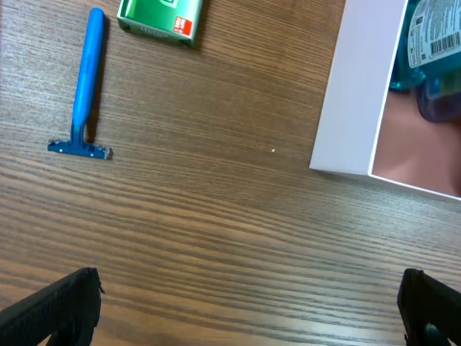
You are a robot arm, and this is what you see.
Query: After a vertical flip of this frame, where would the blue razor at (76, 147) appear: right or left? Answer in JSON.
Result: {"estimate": "left"}
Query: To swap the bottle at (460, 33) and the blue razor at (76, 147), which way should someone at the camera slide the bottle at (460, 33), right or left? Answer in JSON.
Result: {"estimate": "left"}
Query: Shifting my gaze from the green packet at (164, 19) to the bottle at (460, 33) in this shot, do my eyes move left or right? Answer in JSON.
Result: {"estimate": "right"}
